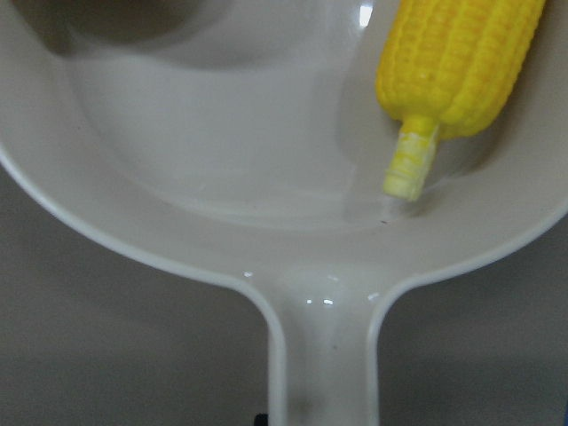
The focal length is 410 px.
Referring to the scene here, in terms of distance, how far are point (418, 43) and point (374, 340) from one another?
4.36 inches

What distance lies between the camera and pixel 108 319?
0.19 meters

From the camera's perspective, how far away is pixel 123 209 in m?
0.15

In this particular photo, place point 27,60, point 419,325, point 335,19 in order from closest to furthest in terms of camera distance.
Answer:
1. point 27,60
2. point 335,19
3. point 419,325

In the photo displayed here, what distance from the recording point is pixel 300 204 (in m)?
0.19

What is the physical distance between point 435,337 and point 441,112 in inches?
4.55

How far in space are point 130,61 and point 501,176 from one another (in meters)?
0.16

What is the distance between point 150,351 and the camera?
0.19 m

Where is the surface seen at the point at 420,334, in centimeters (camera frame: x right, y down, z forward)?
(6.8, 6.0, 20.8)

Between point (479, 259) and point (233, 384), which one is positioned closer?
point (479, 259)

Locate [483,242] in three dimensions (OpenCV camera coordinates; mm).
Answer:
(70, 10, 146)

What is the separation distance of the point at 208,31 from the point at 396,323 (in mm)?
162

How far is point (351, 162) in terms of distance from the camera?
0.19 m

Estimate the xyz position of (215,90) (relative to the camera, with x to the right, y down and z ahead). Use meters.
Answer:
(-0.030, -0.055, 0.180)

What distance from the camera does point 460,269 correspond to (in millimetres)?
142

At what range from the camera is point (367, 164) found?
0.619ft

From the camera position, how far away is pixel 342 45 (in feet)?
0.60

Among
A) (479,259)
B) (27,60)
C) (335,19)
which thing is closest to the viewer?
(479,259)

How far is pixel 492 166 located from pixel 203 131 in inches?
4.86

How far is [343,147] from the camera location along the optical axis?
0.19 metres

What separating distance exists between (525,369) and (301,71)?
0.19 meters

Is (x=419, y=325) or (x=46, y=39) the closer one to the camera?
(x=46, y=39)

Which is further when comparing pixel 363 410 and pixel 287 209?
pixel 287 209
